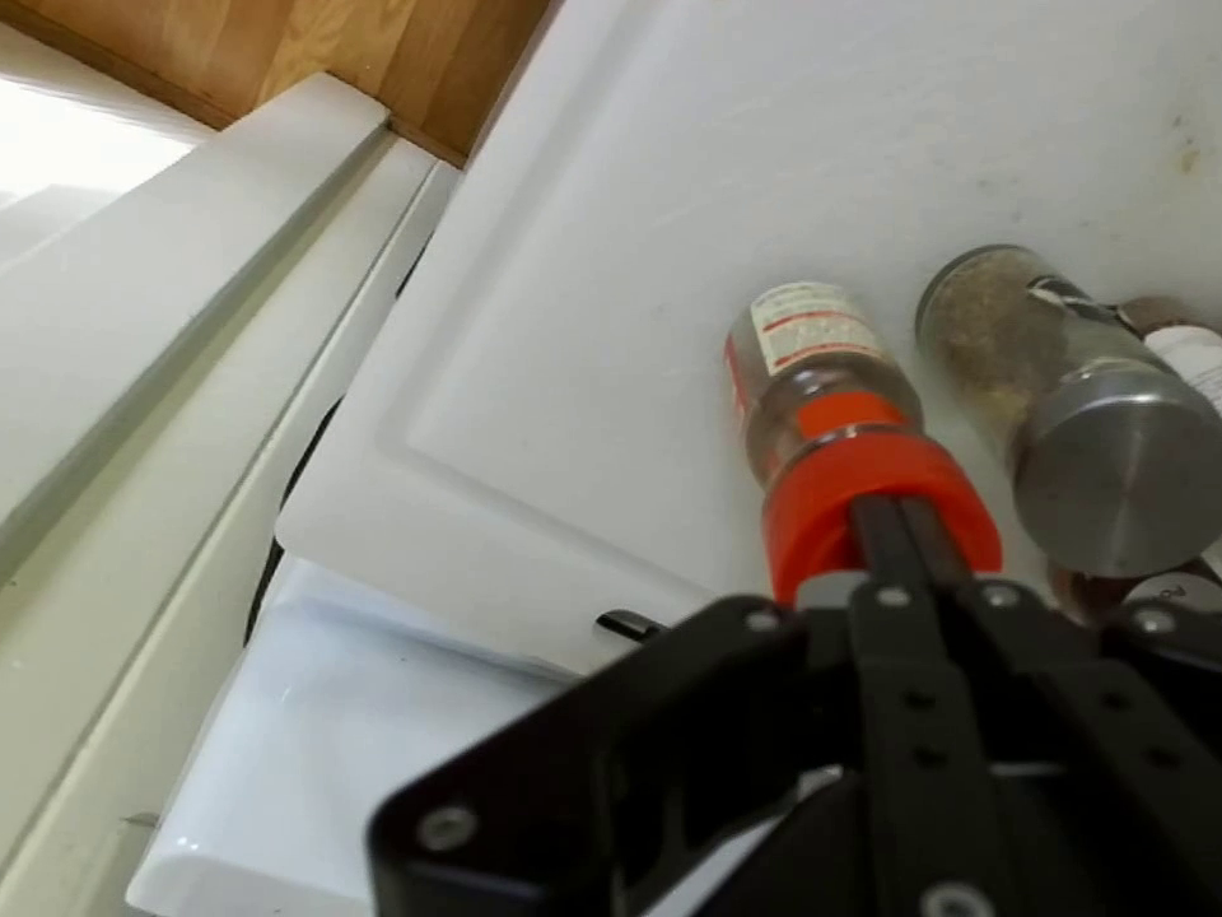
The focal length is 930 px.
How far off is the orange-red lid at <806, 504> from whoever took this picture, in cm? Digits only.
16.9
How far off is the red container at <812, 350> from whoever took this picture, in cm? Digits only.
21.4
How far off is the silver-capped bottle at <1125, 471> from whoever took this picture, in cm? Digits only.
18.7
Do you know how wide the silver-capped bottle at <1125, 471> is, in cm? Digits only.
3.9
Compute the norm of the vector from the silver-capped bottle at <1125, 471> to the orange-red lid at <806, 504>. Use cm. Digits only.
6.8
